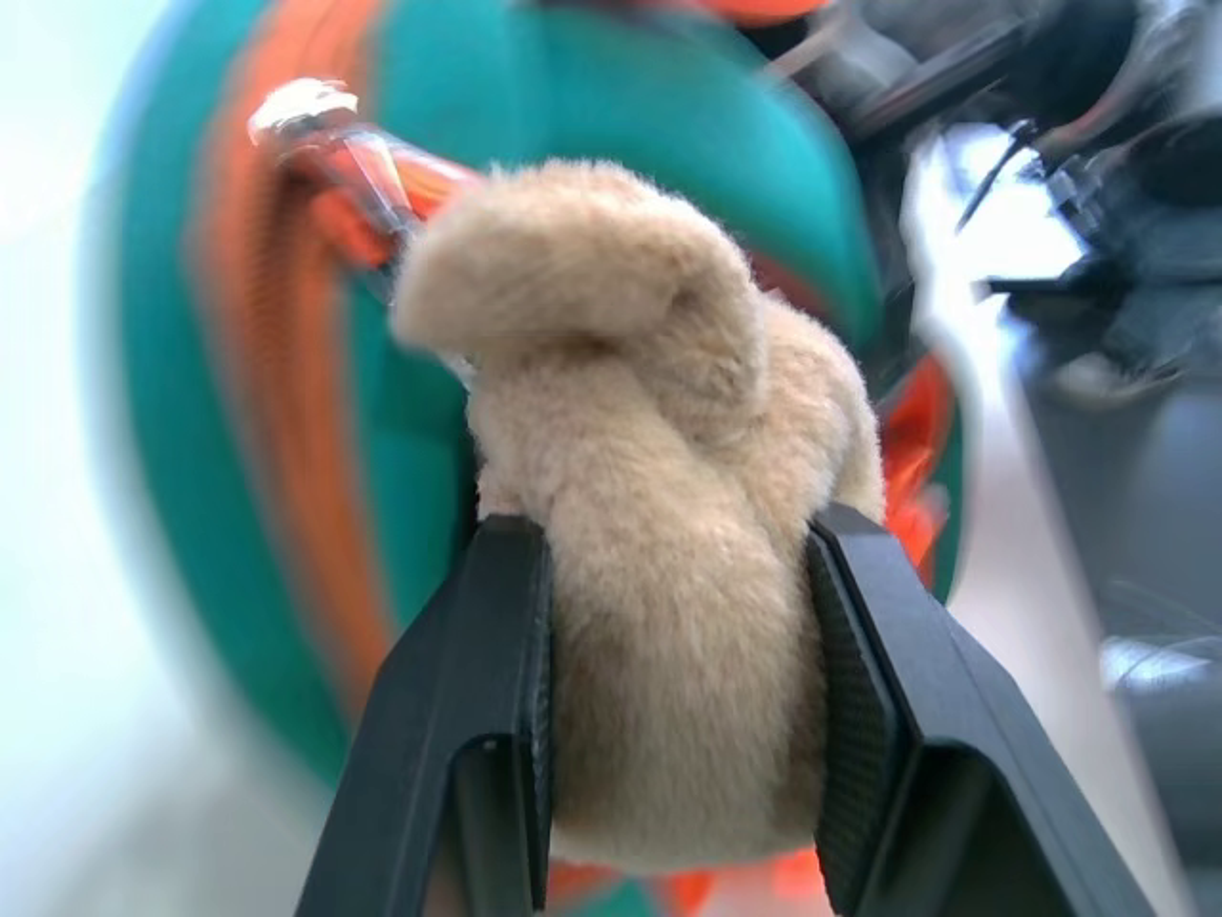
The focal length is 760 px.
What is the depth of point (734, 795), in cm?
7.5
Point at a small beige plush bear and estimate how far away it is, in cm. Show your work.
Pixel: (659, 554)
Edges: (570, 162), (779, 853)
Size in pixels = √((779 - 570)² + (853 - 162)²) = 722 px
Physical size ≈ 7.6 cm
Depth = focal length · physical size / size in pixels = 760 · 7.6 / 722 = 8.0 cm
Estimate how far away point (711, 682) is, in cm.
7.2
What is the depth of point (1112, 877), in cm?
5.6
